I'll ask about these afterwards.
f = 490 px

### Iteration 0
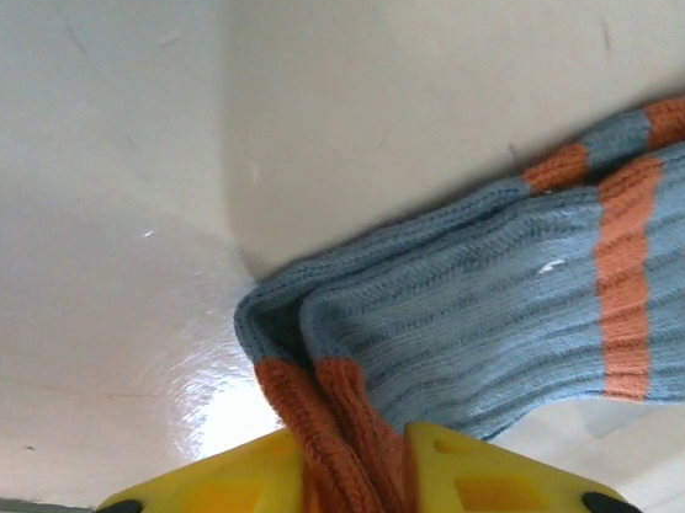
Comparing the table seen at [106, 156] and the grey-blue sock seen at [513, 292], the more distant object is the grey-blue sock.
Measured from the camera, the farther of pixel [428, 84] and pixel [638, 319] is pixel [638, 319].

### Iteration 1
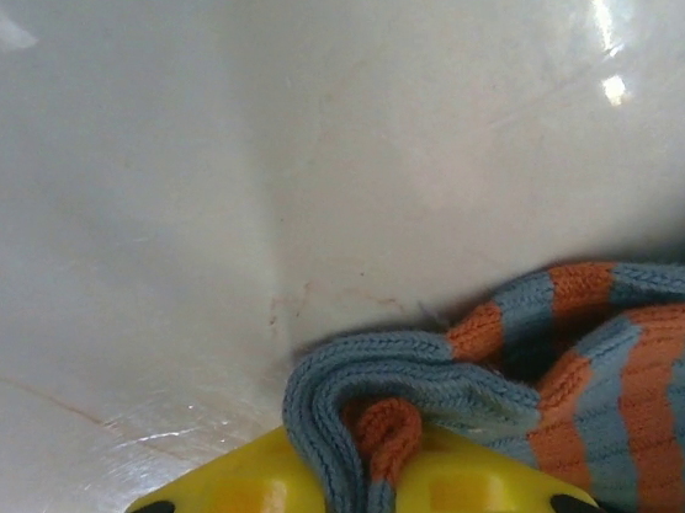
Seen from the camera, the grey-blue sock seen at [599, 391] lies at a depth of 0.085 m.
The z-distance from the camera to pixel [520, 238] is 0.065 m.
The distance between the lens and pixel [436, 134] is 0.053 m.
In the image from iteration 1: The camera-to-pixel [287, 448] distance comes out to 0.078 m.
